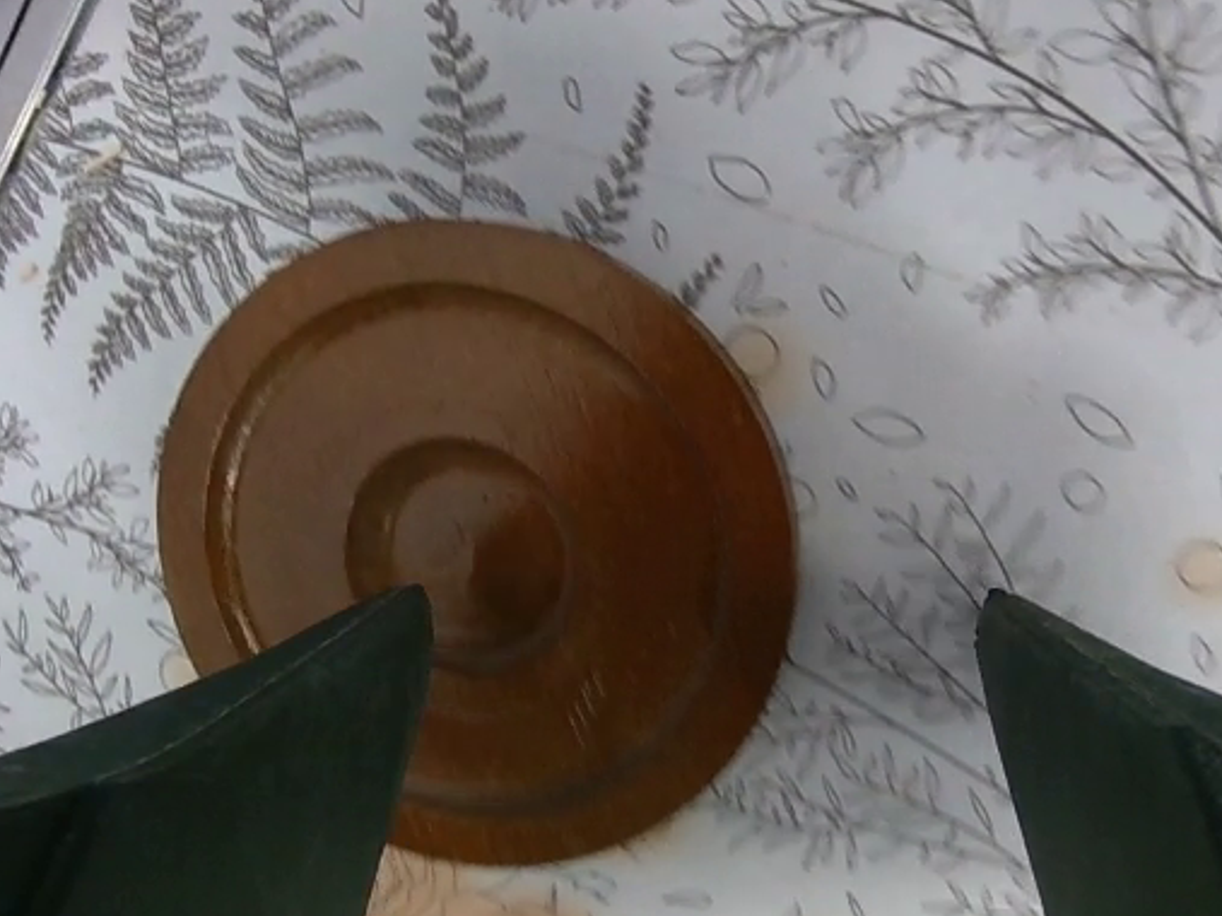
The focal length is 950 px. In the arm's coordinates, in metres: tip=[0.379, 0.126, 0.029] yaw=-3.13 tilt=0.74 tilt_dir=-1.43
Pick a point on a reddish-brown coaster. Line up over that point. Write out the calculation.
Reddish-brown coaster: pixel (456, 408)
Spot straight below the gripper: (707, 613)
Offset right in the image ≈ -0.041 m
Offset up in the image ≈ 0.032 m
Image right, in the arm's axes = (cos(yaw), sin(yaw)) = (cos(-3.13), sin(-3.13)) = (-1.000, -0.012)
Image up, in the arm's axes = (-sin(yaw), cos(yaw)) = (0.012, -1.000)
Move = offset right × image right + offset up × image up = -0.041 × (-1.000, -0.012) + 0.032 × (0.012, -1.000) = (0.041, -0.032) m
New position = tip + move = (0.379, 0.126) + (0.041, -0.032) = (0.420, 0.094) m
Length of the move = √(0.041² + (-0.032)²) = 0.052 m
Lined up to begin with (within 0.02 m)? 0.052 ≥ 0.02, so no
